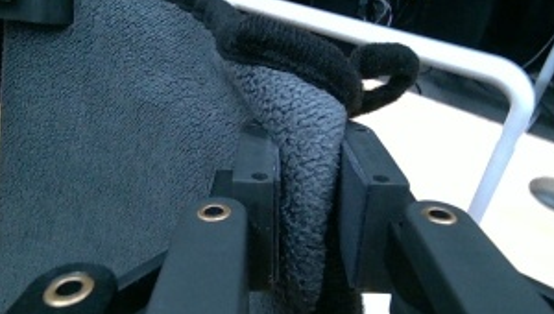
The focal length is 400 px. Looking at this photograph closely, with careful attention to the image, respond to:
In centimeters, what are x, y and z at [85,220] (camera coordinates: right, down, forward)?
(-6.8, 2.3, 14.2)

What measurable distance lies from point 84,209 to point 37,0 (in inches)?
3.18

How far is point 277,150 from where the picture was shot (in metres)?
0.087

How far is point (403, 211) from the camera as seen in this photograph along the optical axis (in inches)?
2.81

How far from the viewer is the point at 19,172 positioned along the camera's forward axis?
160 millimetres

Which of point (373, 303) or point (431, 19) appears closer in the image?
point (373, 303)

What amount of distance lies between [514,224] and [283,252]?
0.329 m

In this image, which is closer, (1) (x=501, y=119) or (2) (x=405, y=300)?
(2) (x=405, y=300)

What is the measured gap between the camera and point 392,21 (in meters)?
1.864

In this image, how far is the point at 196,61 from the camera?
141mm

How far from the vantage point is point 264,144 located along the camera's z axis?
0.087m

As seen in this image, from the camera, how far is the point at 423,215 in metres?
0.069

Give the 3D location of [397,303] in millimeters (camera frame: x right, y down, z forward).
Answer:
(21, 26, 72)

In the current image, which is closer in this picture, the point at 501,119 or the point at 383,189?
the point at 383,189

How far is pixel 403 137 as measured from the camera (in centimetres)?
43.5

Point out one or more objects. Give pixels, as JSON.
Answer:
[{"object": "white bar", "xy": [517, 91]}]

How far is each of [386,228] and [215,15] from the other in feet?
0.295
